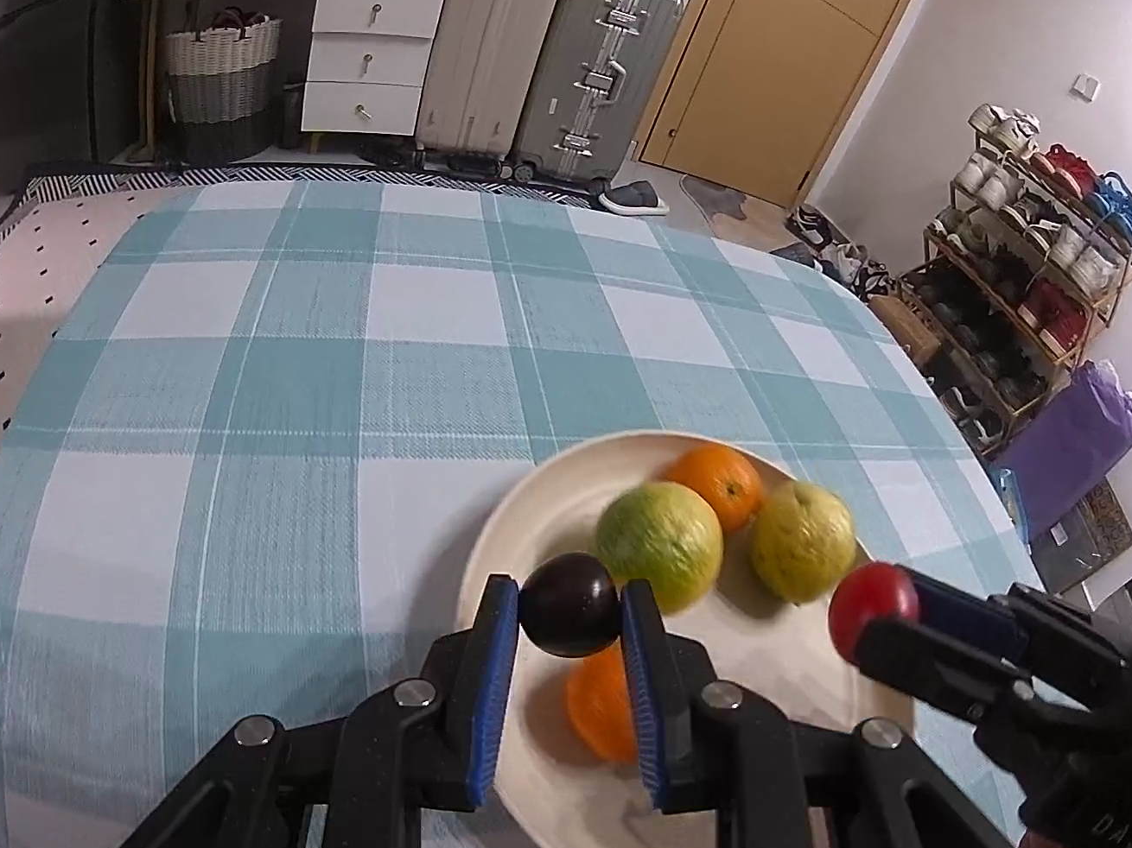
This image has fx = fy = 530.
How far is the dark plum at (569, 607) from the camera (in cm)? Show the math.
Physical size ≈ 2.5 cm
Edge pixels: (546, 562), (592, 653)
Apparent size = √((592 - 546)² + (653 - 562)²) = 102 px
Distance = focal length × physical size / apparent size = 530 × 2.5 / 102 = 13.0 cm
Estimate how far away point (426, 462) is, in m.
0.216
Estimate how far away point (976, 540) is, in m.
0.310
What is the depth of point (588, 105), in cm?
128.5
